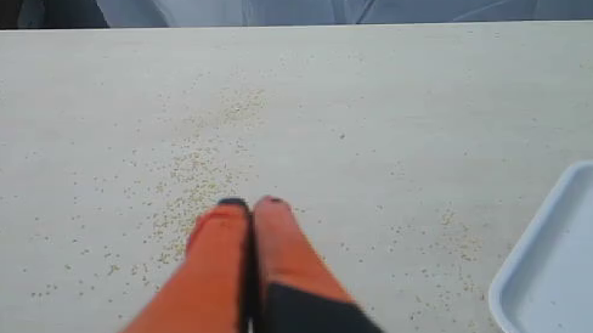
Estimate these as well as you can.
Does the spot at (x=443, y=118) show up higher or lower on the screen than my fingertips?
higher

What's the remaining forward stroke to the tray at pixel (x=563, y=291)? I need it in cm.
19.0

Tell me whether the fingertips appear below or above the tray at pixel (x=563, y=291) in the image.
above

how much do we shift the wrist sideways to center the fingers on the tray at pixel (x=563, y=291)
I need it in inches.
7.3 right

